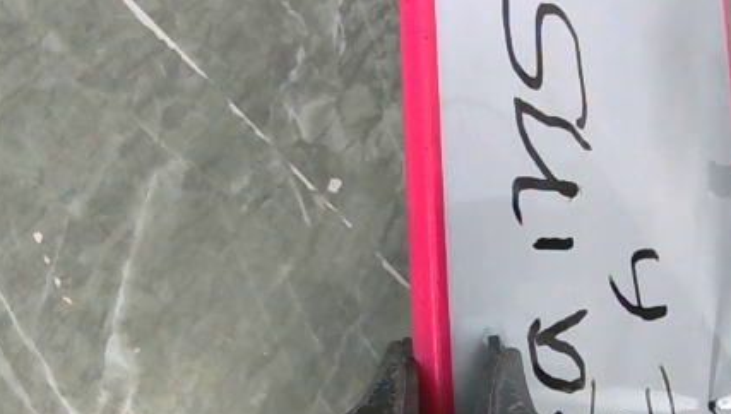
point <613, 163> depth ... 21 centimeters
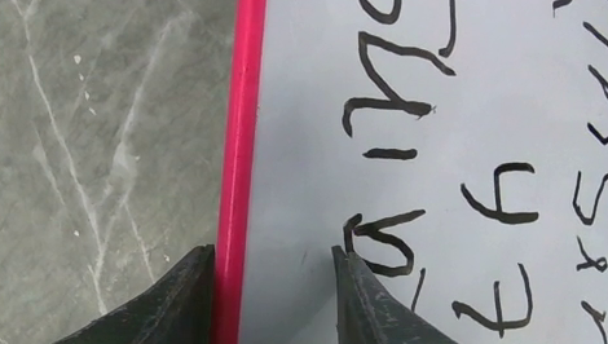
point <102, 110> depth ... 31 centimeters
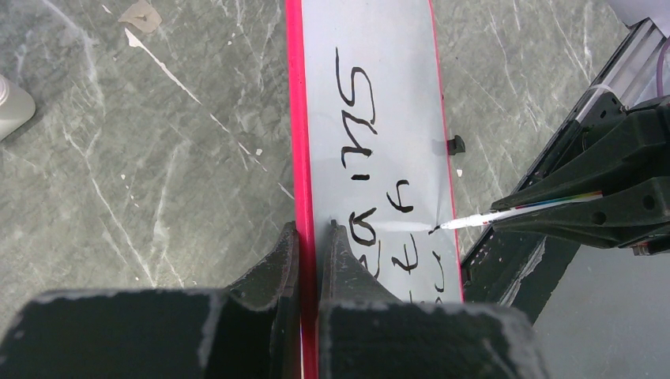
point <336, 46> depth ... 17 centimeters
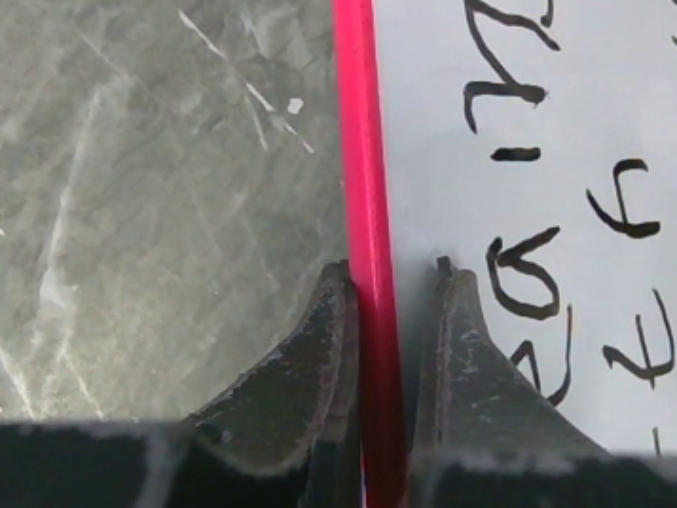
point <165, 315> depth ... 34 centimeters
